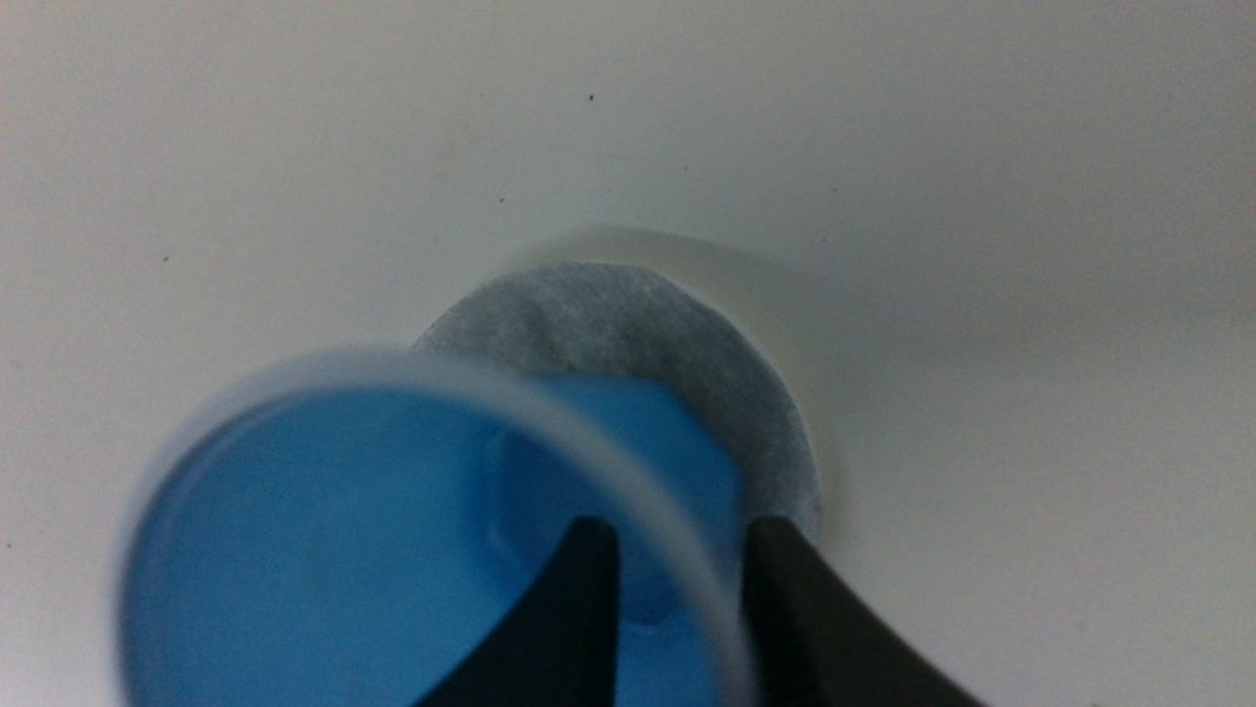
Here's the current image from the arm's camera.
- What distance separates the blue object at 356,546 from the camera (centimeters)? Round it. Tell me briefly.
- Estimated at 17 cm.
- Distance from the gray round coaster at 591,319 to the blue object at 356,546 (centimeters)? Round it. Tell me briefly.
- Best guess: 6 cm.
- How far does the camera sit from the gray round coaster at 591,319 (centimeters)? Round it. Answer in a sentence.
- The depth is 17 cm.
